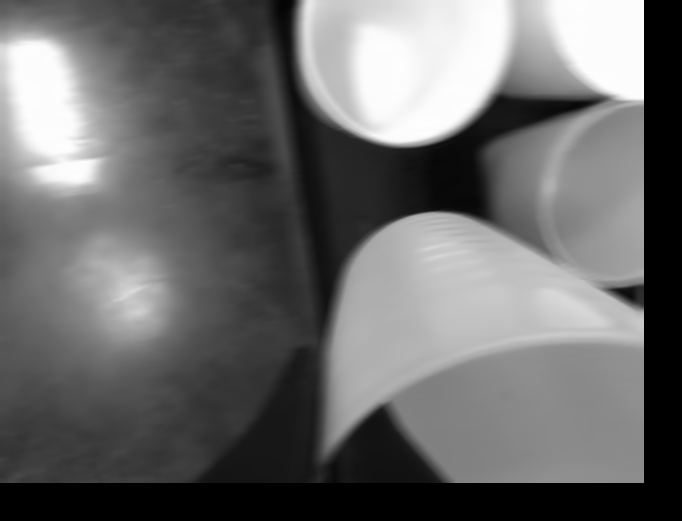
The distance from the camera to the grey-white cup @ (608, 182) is 0.202 m.
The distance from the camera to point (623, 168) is 0.198 m.
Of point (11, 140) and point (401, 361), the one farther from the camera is point (11, 140).
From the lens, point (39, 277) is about 0.217 m away.
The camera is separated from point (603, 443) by 0.105 m.
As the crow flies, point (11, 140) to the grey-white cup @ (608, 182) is 0.282 m.
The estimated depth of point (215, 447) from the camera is 0.254 m.
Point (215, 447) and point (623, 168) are 0.257 m apart.
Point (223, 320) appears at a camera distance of 0.243 m.
